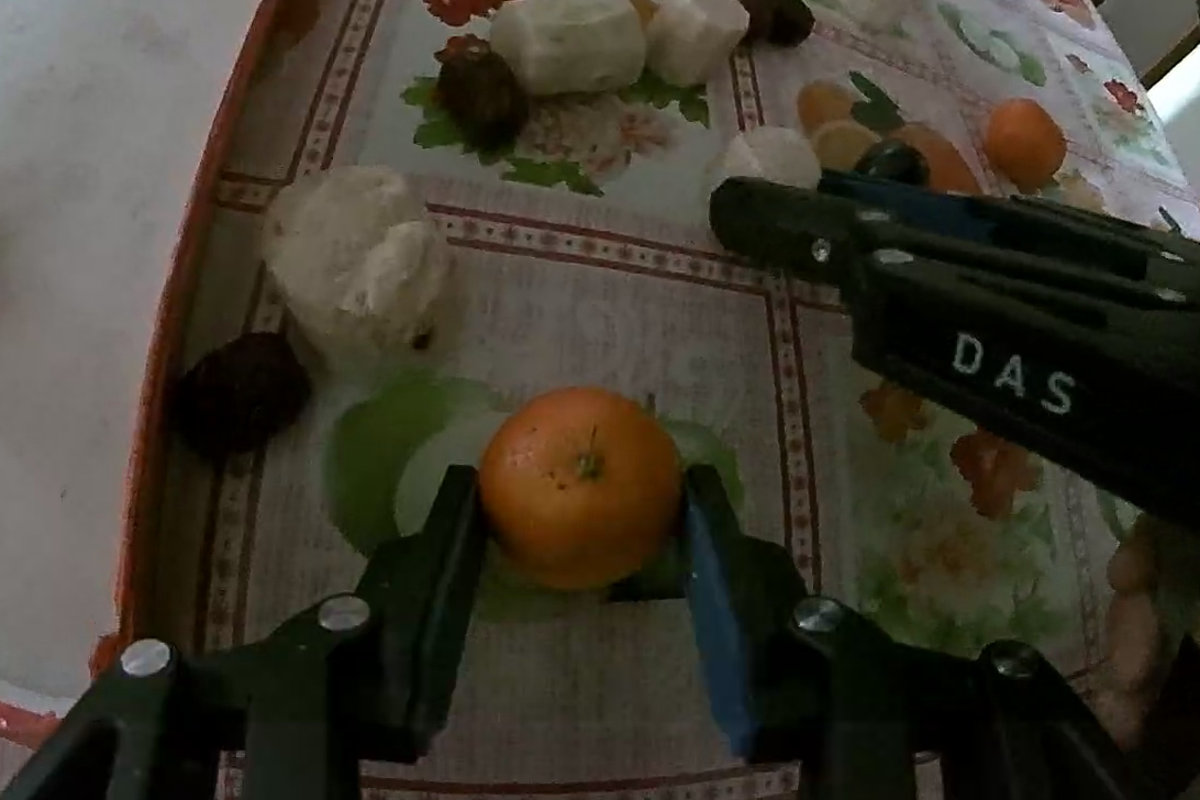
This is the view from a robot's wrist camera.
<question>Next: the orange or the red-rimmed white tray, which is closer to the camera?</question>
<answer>The orange</answer>
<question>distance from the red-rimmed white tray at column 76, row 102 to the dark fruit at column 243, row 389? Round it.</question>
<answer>4 in</answer>
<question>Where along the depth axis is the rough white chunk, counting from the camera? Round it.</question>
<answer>4 in</answer>
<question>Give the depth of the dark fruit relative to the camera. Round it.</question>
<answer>4 in</answer>
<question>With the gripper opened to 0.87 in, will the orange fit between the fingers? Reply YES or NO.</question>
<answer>NO</answer>
